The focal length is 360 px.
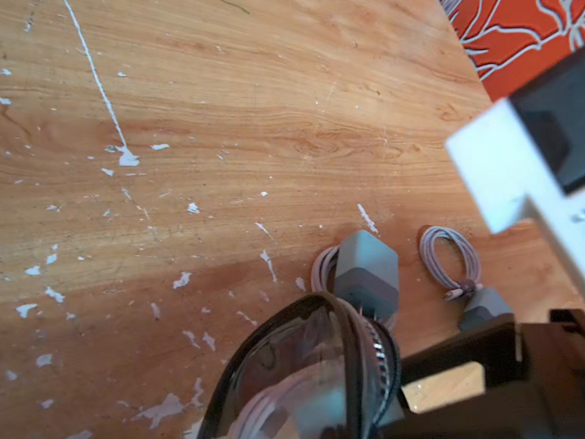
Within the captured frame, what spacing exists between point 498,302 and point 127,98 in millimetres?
317

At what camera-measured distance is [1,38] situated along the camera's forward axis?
0.236m

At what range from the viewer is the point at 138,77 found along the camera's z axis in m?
0.265

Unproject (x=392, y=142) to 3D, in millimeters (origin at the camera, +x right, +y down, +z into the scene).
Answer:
(108, -75, 368)

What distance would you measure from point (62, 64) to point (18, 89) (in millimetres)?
30

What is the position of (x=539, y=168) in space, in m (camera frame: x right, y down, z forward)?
(0.069, -0.014, 0.090)

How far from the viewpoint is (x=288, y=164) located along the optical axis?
0.288 meters

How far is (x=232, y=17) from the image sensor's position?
0.339m

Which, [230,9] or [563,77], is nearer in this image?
[563,77]

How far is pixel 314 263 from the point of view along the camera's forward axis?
0.818 ft

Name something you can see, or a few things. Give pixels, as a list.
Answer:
- clear oval case (280, 433)
- cable (450, 265)

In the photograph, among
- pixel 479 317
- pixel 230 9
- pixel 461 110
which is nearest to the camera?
pixel 479 317

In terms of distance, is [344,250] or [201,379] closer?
[201,379]

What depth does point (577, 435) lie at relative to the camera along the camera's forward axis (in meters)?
0.068

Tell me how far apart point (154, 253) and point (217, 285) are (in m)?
0.037

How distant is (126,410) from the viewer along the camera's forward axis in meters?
0.172

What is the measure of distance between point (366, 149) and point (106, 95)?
0.205 metres

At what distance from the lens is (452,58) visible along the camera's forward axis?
1.822 feet
